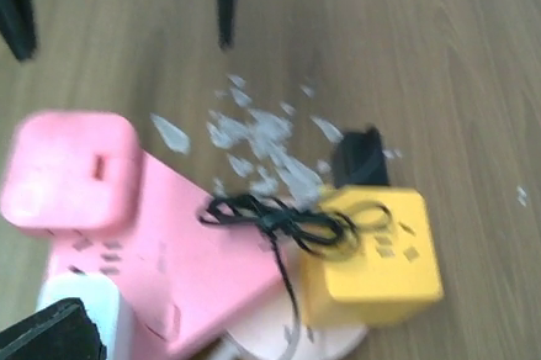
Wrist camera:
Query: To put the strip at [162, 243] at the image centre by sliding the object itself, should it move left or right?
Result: right
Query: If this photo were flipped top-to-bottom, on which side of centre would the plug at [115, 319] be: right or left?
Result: left
